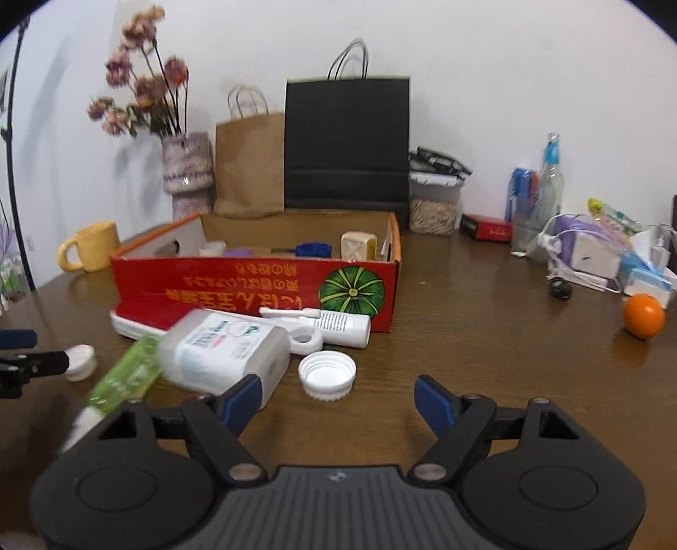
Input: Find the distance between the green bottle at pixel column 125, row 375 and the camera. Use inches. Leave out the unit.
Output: 7.5
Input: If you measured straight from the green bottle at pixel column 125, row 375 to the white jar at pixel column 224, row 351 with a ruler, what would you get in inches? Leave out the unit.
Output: 3.4
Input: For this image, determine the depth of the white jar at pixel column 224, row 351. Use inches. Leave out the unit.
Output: 7.8
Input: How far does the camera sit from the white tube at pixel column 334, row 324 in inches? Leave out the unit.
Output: 10.4
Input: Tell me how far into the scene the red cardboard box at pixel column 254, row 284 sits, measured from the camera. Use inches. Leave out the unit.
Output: 11.3
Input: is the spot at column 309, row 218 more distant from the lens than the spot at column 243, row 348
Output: Yes
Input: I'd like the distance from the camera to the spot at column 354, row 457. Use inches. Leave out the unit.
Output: 6.9
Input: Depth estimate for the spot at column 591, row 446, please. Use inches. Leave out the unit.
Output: 2.1
